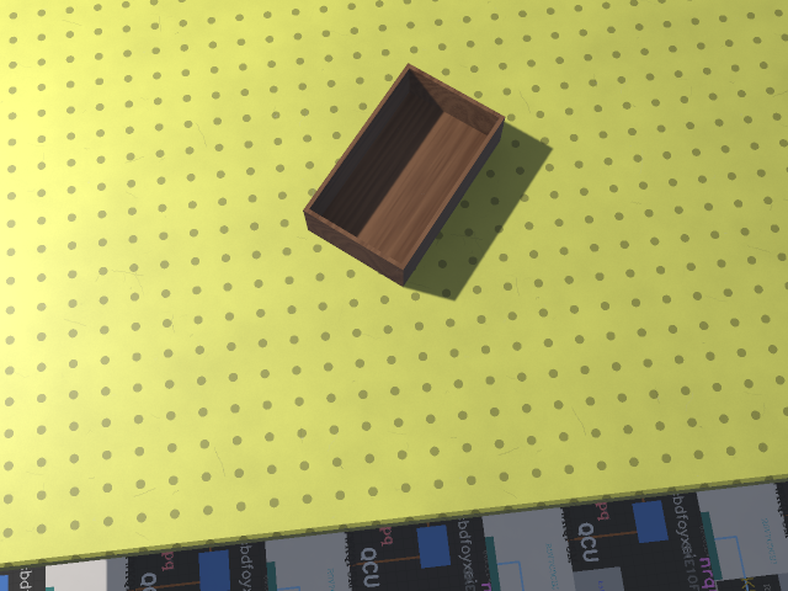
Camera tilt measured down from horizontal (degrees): 73 degrees
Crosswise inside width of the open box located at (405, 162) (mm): 57 millimetres
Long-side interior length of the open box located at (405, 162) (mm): 98 millimetres
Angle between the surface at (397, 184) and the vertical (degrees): 90 degrees
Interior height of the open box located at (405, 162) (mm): 26 millimetres
